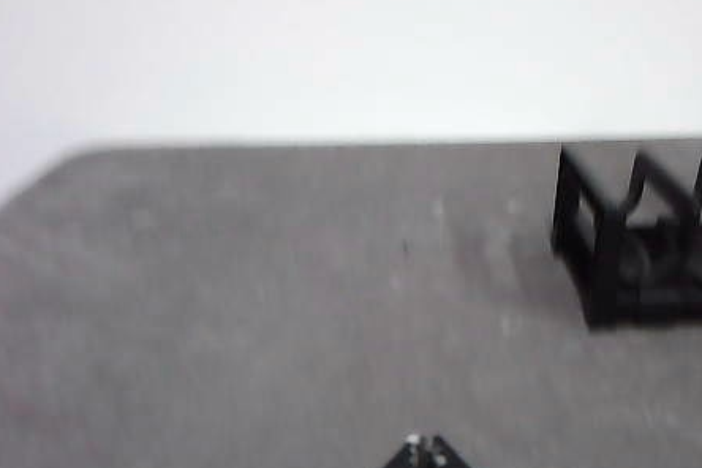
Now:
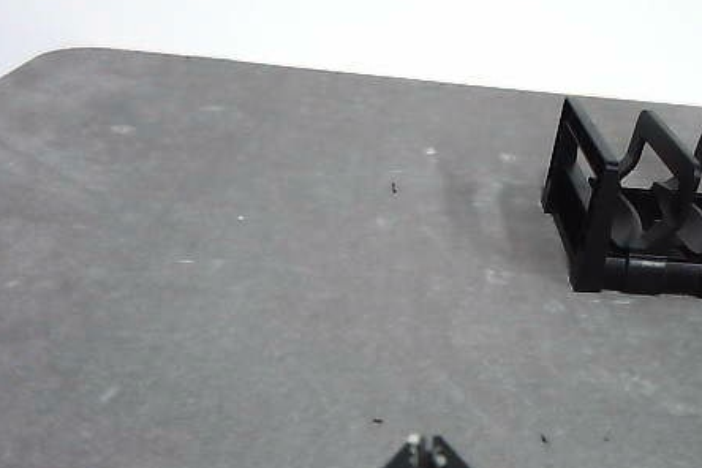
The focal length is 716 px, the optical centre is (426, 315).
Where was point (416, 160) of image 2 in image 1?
[425, 220]
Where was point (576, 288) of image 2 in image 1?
[591, 329]
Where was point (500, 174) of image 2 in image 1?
[509, 225]
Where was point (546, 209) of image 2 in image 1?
[555, 255]
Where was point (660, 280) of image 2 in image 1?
[673, 313]
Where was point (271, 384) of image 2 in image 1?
[298, 450]
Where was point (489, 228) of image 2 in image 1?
[500, 278]
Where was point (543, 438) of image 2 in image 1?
out of view
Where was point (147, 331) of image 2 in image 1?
[177, 409]
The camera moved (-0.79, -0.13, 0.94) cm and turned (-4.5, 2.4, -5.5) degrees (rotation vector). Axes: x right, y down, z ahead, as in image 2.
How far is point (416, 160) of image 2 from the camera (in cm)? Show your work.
In image 1: (425, 220)
Lens distortion: small
Without the rotation = (425, 220) rotated by (4.5, -2.4, 5.5) degrees = (407, 161)
Disparity in x = 407 - 416 = -9 px, too small to triangulate
Depth ≈ 55.4 cm
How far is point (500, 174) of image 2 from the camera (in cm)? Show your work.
In image 1: (509, 225)
Lens distortion: small
Without the rotation = (509, 225) rotated by (4.5, -2.4, 5.5) degrees = (491, 175)
Disparity in x = 491 - 500 = -9 px, too small to triangulate
Depth ≈ 54.7 cm
